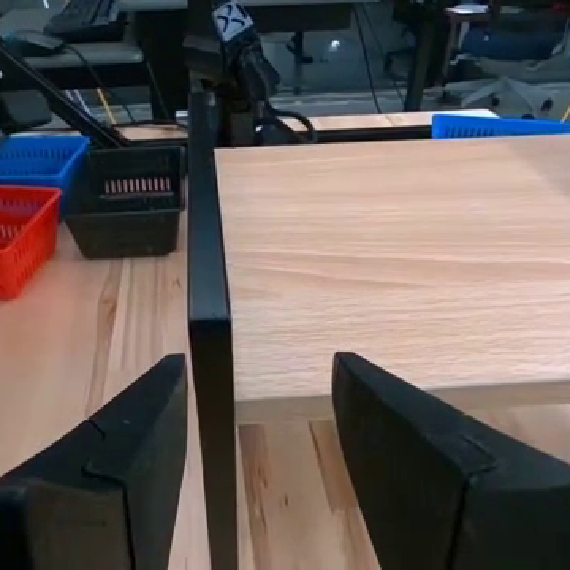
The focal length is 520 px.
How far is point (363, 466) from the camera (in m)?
0.09
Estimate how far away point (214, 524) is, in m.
0.19
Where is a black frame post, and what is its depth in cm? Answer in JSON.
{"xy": [208, 317], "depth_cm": 13.2}
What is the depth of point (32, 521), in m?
0.04
